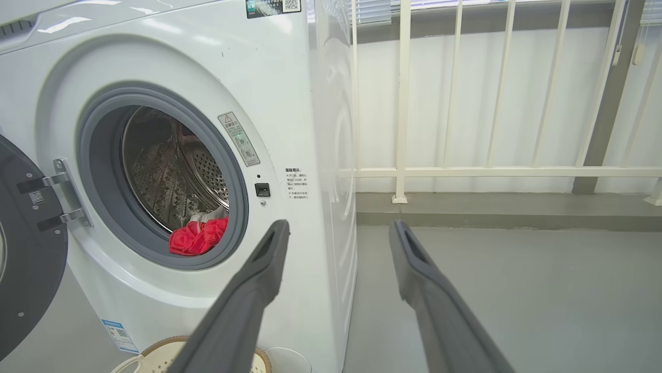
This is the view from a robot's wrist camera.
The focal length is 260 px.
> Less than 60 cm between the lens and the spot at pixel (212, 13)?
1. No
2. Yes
2. Yes
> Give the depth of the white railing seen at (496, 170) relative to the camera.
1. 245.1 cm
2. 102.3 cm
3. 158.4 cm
2. 102.3 cm
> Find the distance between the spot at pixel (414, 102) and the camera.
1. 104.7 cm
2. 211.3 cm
1. 104.7 cm
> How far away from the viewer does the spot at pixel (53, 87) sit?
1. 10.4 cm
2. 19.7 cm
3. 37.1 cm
3. 37.1 cm
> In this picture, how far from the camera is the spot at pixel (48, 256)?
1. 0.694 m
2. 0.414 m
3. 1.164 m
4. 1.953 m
2. 0.414 m
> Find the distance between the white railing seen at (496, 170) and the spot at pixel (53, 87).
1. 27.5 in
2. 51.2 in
2. 51.2 in
